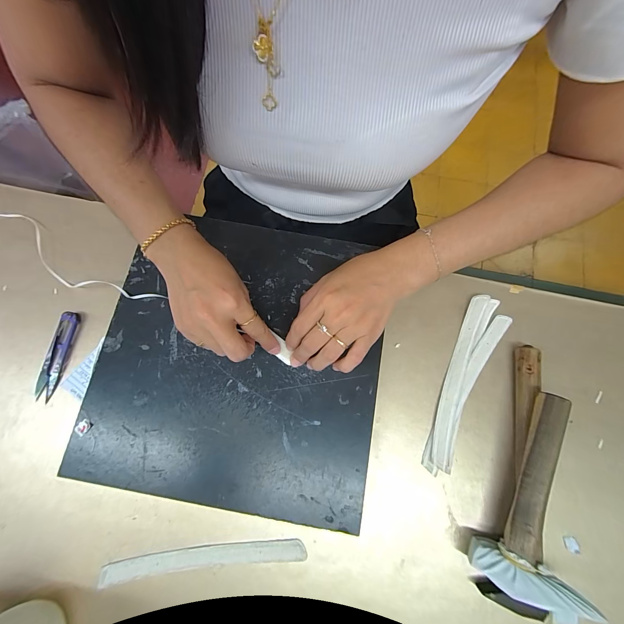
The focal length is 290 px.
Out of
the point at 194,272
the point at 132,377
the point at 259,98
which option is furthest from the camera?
the point at 132,377

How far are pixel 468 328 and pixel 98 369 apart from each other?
419mm

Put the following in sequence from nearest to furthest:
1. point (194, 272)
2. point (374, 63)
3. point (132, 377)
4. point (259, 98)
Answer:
point (374, 63) → point (259, 98) → point (194, 272) → point (132, 377)

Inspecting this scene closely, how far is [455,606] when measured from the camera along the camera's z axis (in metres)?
0.28

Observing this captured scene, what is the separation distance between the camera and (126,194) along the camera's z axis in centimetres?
27.4

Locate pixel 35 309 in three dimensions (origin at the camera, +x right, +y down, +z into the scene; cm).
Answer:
(-33.5, -0.3, 34.9)

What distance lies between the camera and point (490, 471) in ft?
1.02

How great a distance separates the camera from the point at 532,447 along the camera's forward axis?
11.30 inches

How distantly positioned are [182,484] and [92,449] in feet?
0.32

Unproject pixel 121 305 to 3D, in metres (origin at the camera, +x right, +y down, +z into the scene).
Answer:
(-0.216, -0.008, 0.327)

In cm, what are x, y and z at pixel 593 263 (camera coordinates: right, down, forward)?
(109.8, -18.9, 112.6)

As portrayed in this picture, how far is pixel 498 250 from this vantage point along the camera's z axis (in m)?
0.27

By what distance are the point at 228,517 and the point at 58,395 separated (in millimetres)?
233

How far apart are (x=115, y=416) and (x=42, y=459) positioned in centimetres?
9.5

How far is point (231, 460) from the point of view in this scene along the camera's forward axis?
28.9 cm

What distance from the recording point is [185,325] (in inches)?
10.36

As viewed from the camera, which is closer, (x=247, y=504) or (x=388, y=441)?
(x=247, y=504)

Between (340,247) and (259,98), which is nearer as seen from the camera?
(259,98)

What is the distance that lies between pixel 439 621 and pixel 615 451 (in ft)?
0.84

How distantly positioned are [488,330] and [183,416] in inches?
14.08

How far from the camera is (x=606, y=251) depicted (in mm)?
1116

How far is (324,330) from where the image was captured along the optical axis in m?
0.26
